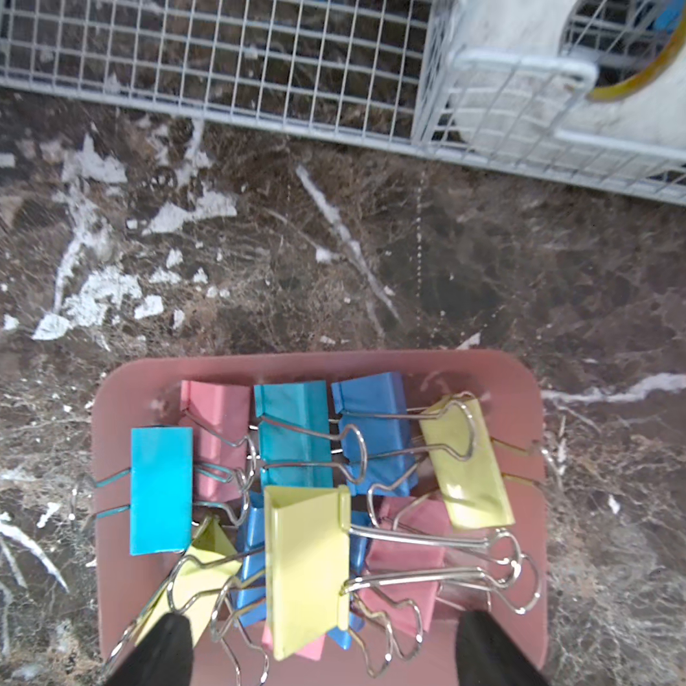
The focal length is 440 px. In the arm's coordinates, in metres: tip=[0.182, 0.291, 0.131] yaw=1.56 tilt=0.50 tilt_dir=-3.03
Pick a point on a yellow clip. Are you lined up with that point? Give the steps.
Yellow clip: at (305, 514)
Where the gripper would land: (333, 541)
Error right in the picture ≈ -0.010 m
Error up in the picture ≈ 0.011 m
Picture right, in the arm's axes = (cos(yaw), sin(yaw)) = (cos(1.56), sin(1.56)) = (0.011, 1.000)
Picture up, in the arm's axes = (-sin(yaw), cos(yaw)) = (-1.000, 0.011)
Move = error right × picture right + error up × picture up = -0.010 × (0.011, 1.000) + 0.011 × (-1.000, 0.011) = (-0.011, -0.010) m
Goal = tip + move = (0.182, 0.291) + (-0.011, -0.010) = (0.171, 0.281) m
Length of the move = √((-0.011)² + (-0.010)²) = 0.015 m
Lined up (within 0.02 m)? 0.015 < 0.02, so yes
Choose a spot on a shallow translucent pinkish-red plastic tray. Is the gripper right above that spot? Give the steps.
Shallow translucent pinkish-red plastic tray: at (145, 400)
Where the gripper would land: (333, 541)
Error right in the picture ≈ -0.086 m
Error up in the picture ≈ 0.048 m
Picture right, in the arm's axes = (cos(yaw), sin(yaw)) = (cos(1.56), sin(1.56)) = (0.011, 1.000)
Picture up, in the arm's axes = (-sin(yaw), cos(yaw)) = (-1.000, 0.011)
Move = error right × picture right + error up × picture up = -0.086 × (0.011, 1.000) + 0.048 × (-1.000, 0.011) = (-0.049, -0.085) m
Goal = tip + move = (0.182, 0.291) + (-0.049, -0.085) = (0.133, 0.206) m
Length of the move = √((-0.049)² + (-0.085)²) = 0.098 m
Lined up (within 0.02 m)? 0.098 ≥ 0.02, so no
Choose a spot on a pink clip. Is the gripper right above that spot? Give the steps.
Pink clip: at (214, 403)
Where the gripper would land: (333, 541)
Error right in the picture ≈ -0.055 m
Error up in the picture ≈ 0.047 m
Picture right, in the arm's axes = (cos(yaw), sin(yaw)) = (cos(1.56), sin(1.56)) = (0.011, 1.000)
Picture up, in the arm's axes = (-sin(yaw), cos(yaw)) = (-1.000, 0.011)
Move = error right × picture right + error up × picture up = -0.055 × (0.011, 1.000) + 0.047 × (-1.000, 0.011) = (-0.048, -0.054) m
Goal = tip + move = (0.182, 0.291) + (-0.048, -0.054) = (0.134, 0.237) m
Length of the move = √((-0.048)² + (-0.054)²) = 0.072 m
Lined up (within 0.02 m)? 0.072 ≥ 0.02, so no
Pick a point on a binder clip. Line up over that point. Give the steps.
Binder clip: at (292, 406)
Where the gripper would land: (333, 541)
Error right in the picture ≈ -0.019 m
Error up in the picture ≈ 0.046 m
Picture right, in the arm's axes = (cos(yaw), sin(yaw)) = (cos(1.56), sin(1.56)) = (0.011, 1.000)
Picture up, in the arm's axes = (-sin(yaw), cos(yaw)) = (-1.000, 0.011)
Move = error right × picture right + error up × picture up = -0.019 × (0.011, 1.000) + 0.046 × (-1.000, 0.011) = (-0.046, -0.018) m
Goal = tip + move = (0.182, 0.291) + (-0.046, -0.018) = (0.136, 0.273) m
Length of the move = √((-0.046)² + (-0.018)²) = 0.049 m
Lined up to begin with (within 0.02 m)? 0.049 ≥ 0.02, so no
